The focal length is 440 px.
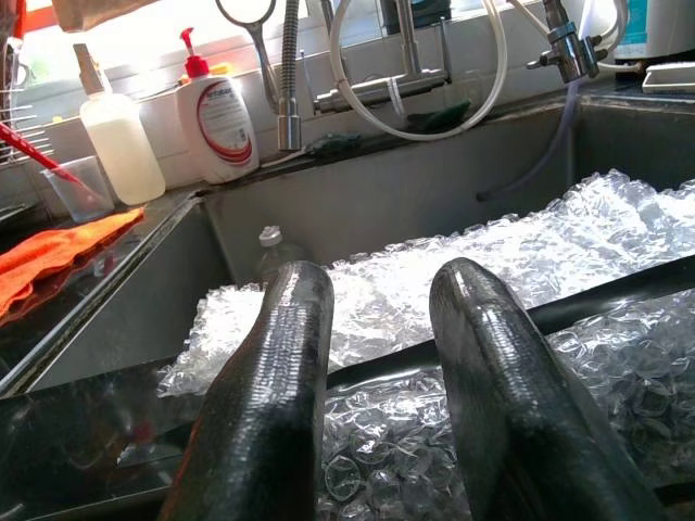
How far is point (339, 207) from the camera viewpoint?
1.970 ft

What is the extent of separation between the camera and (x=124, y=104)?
1.843 ft

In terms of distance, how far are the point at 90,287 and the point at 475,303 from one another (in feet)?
1.100

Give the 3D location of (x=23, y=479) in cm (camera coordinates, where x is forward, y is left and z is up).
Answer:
(15.2, 11.5, -7.8)

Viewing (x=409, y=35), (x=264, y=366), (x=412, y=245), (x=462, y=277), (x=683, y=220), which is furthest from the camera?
(x=409, y=35)

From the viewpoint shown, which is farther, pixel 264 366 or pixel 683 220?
pixel 683 220

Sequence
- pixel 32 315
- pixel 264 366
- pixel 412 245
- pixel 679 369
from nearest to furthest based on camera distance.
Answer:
pixel 264 366 → pixel 679 369 → pixel 412 245 → pixel 32 315

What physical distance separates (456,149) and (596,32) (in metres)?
0.232

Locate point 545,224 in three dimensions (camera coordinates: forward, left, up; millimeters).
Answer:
(178, -80, 14)

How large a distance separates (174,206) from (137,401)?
0.389 m

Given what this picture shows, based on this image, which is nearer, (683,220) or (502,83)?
(683,220)

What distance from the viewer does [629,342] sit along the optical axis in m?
0.122

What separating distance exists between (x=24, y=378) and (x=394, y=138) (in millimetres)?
478

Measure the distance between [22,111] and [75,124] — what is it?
0.060m

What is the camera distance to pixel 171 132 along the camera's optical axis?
60.4cm

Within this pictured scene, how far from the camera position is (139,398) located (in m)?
0.177

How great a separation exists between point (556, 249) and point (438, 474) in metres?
0.094

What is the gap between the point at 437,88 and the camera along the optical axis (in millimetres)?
582

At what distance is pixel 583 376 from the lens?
11.9 centimetres

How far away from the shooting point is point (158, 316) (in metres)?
0.381

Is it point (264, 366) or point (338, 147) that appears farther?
point (338, 147)

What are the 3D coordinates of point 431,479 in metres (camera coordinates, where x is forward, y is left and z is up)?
(0.116, -0.022, -0.059)

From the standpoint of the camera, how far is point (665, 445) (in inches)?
4.60
